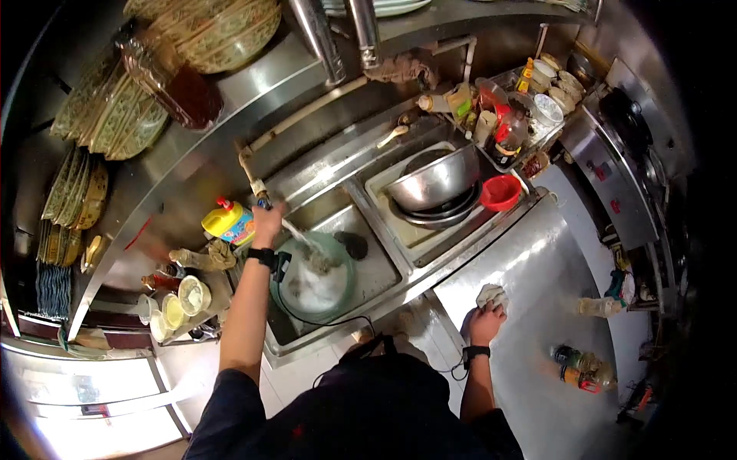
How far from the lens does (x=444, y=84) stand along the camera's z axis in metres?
0.73

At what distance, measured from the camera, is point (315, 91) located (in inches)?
23.93

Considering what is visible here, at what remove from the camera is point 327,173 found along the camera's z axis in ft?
2.83

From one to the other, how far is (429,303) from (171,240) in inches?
54.48

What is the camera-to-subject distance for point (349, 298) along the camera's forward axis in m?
0.82

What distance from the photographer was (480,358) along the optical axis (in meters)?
0.44

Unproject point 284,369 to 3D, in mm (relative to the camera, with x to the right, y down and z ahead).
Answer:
(-383, 934, 1320)

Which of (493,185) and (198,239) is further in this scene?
(198,239)

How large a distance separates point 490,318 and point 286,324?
754 mm

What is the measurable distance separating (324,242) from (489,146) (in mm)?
741

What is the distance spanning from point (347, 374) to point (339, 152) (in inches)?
29.08

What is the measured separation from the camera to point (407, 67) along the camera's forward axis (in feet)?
1.76

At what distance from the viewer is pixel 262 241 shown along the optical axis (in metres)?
0.47

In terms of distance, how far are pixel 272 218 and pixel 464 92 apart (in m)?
0.79

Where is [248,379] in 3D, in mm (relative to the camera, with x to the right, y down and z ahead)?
(-156, 251, 308)

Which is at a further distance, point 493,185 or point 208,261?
point 208,261

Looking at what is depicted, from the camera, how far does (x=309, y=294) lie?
2.840ft

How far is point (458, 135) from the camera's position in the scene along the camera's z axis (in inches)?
37.83

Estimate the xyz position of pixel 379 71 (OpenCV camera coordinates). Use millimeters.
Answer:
(102, -438, 548)

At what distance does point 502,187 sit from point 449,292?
0.45 meters
